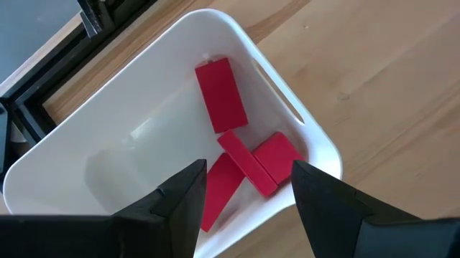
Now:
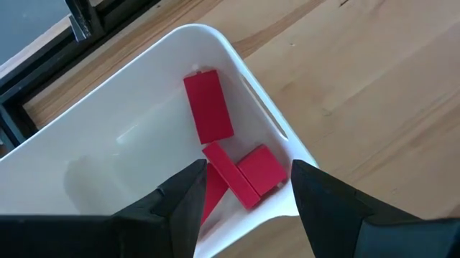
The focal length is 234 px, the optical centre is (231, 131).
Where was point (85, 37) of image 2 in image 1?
[97, 33]
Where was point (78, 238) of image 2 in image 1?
on the gripper
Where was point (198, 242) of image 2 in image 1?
[215, 233]
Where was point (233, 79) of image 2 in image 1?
[245, 66]
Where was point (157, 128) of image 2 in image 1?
[171, 120]
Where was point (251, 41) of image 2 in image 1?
[262, 26]
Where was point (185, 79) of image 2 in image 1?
[196, 69]
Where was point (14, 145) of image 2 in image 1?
[36, 142]
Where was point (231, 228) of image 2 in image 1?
[249, 217]
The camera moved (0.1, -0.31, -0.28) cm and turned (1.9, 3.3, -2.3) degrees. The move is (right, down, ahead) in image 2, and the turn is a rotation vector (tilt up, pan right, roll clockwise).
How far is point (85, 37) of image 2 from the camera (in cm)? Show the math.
In image 1: (97, 33)
Lens distortion: small
Corrected for the turn = (97, 33) rotated by (-1.9, -3.3, 2.3) degrees = (85, 33)
Parallax in y = 33 - 37 = -4 px, too small to triangulate
Depth by eye ≈ 20.4 cm
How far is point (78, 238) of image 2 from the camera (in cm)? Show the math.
In image 1: it moves with the camera, so can't triangulate
Depth by eye ≈ 3.5 cm
